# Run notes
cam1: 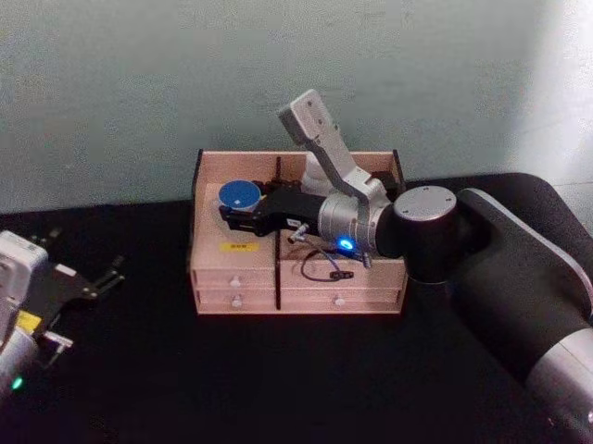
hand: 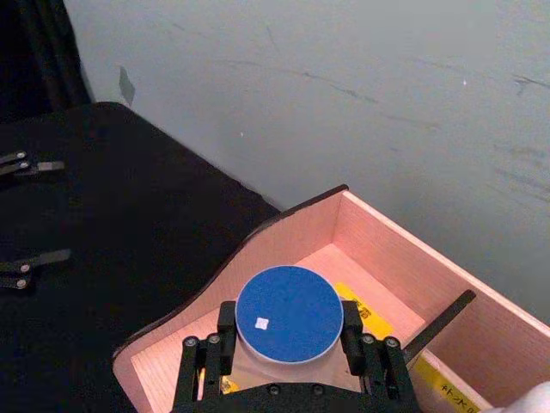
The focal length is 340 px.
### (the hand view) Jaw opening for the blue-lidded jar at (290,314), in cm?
about 4.6 cm

